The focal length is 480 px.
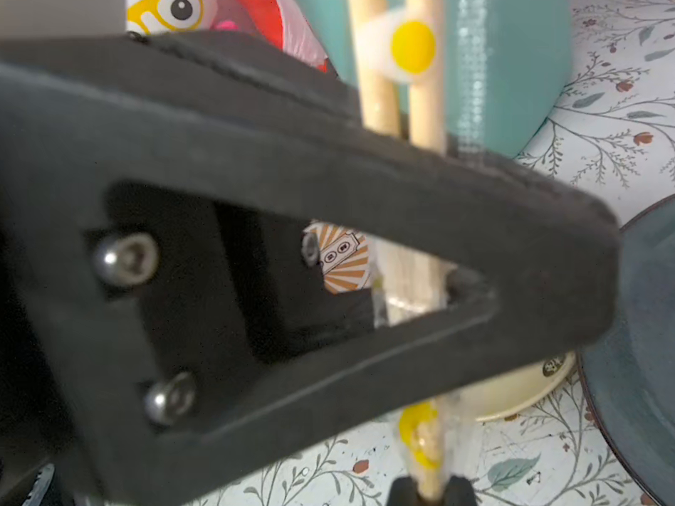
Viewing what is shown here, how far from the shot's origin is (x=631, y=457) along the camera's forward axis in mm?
214

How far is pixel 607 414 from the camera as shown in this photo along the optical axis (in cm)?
23.0

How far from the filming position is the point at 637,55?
1.371 feet

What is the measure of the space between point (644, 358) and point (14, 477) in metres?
0.278

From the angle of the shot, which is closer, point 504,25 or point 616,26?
point 504,25

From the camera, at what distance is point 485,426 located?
28.7 centimetres

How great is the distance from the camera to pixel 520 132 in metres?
0.401

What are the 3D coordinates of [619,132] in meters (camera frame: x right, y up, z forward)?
(0.244, 0.098, 0.373)

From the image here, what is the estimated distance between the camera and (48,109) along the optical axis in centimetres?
6.3

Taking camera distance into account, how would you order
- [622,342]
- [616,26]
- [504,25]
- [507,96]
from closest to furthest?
[622,342]
[504,25]
[507,96]
[616,26]

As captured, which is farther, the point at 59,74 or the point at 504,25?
the point at 504,25

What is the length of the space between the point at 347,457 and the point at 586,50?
1.428 feet

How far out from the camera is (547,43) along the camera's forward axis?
0.383 metres

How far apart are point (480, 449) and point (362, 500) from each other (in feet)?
0.258

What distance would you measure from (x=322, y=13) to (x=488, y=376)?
14.40 inches

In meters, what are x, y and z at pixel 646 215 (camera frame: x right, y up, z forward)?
(0.203, 0.023, 0.281)

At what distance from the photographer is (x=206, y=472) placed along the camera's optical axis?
3.13 inches

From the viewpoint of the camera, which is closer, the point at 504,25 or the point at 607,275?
the point at 607,275

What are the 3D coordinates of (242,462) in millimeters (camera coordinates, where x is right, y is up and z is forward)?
(-14, -30, 78)

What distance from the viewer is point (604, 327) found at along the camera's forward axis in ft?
0.215

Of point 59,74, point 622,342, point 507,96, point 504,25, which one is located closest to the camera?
point 59,74

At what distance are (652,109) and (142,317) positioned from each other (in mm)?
440
